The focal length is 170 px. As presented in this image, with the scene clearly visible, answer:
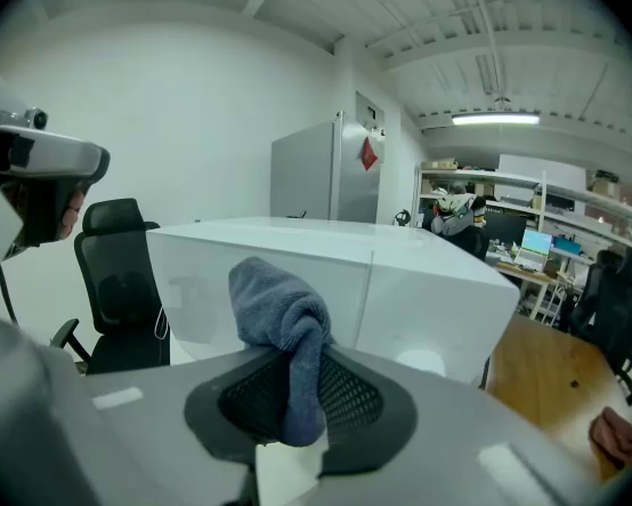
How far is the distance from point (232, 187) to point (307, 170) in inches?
20.84

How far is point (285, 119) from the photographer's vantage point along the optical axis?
1.130 m

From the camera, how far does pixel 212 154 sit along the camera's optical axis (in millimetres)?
900

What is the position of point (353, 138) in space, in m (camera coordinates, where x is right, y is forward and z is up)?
(0.189, 0.776, 0.574)

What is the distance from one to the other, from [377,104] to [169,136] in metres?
1.828

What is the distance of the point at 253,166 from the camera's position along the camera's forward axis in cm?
108.7

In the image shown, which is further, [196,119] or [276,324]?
[196,119]

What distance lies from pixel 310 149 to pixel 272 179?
1.209 feet

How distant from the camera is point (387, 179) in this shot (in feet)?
5.716

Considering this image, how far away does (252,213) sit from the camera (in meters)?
1.162

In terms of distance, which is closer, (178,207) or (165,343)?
(165,343)

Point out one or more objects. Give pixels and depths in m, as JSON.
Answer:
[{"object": "cloth", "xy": [281, 313], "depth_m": 0.095}]

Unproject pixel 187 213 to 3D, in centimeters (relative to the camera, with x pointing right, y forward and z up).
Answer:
(-78.1, 89.1, 25.2)

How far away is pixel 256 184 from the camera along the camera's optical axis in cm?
112.8

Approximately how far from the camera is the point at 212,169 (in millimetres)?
925

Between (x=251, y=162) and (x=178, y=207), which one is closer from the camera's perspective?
(x=178, y=207)

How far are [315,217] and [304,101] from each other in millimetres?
1115

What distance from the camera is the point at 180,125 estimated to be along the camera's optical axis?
2.373 feet
